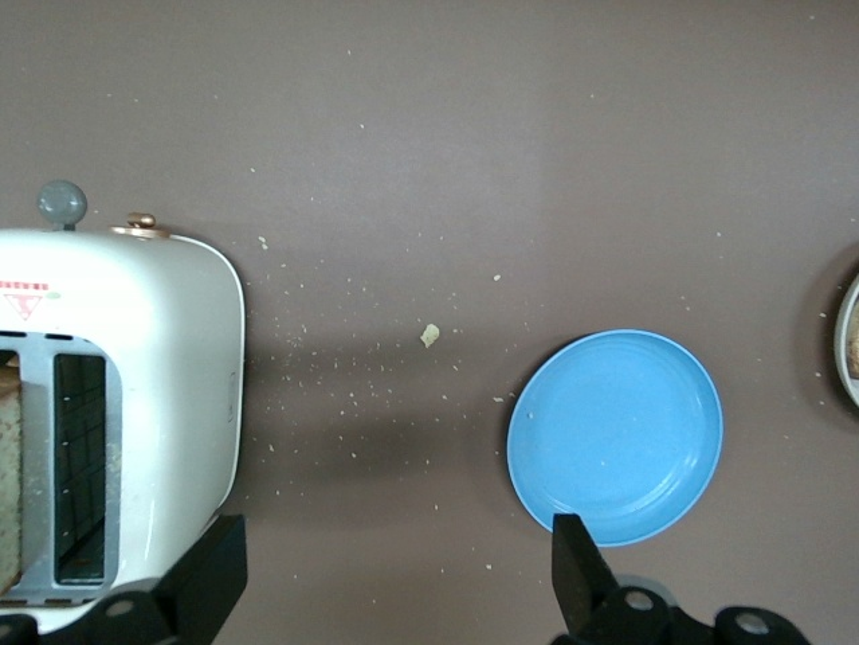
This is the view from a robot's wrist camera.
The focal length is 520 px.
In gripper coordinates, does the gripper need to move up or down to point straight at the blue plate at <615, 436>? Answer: down
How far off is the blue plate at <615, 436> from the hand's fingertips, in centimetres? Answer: 36 cm
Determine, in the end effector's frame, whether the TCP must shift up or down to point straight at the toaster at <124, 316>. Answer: up
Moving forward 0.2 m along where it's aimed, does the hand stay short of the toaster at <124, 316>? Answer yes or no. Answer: no
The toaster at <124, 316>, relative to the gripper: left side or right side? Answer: left
